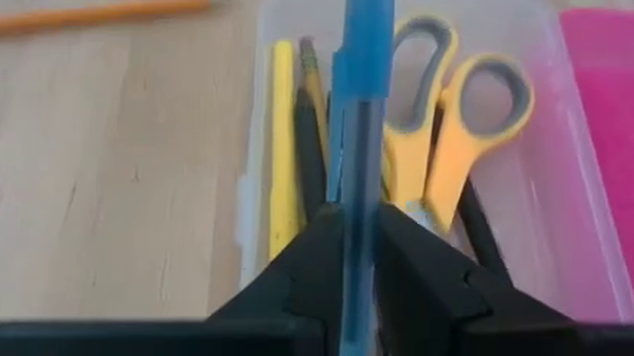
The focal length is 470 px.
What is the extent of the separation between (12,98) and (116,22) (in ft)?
0.195

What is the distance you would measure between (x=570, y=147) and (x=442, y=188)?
56 millimetres

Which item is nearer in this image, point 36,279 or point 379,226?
point 379,226

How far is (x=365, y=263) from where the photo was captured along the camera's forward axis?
0.099 m

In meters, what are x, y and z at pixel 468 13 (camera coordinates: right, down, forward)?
(0.071, -0.077, 0.215)

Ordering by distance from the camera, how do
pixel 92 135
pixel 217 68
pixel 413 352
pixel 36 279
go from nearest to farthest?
pixel 413 352, pixel 36 279, pixel 92 135, pixel 217 68

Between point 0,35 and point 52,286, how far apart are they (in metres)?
0.125

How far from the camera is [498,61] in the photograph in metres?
0.210

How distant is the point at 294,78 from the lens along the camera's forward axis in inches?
8.19

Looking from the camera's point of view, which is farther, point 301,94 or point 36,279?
point 301,94

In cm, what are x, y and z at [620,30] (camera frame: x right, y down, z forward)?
(15.3, -7.4, 23.0)

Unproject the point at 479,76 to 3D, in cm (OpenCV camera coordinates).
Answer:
(7.5, -4.7, 21.2)

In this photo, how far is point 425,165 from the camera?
18.9 cm

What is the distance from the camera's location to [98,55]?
216 millimetres

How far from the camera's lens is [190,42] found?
0.225 metres

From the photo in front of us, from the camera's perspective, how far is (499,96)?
0.210 metres

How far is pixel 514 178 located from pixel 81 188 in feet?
0.621

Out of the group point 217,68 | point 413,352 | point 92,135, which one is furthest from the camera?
point 217,68

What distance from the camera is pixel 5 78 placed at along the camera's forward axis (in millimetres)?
206

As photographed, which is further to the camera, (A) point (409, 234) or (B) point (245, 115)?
(B) point (245, 115)

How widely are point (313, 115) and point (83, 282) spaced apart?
111mm

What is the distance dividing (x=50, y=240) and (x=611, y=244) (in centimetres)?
21.1

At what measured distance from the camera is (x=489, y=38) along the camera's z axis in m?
0.215
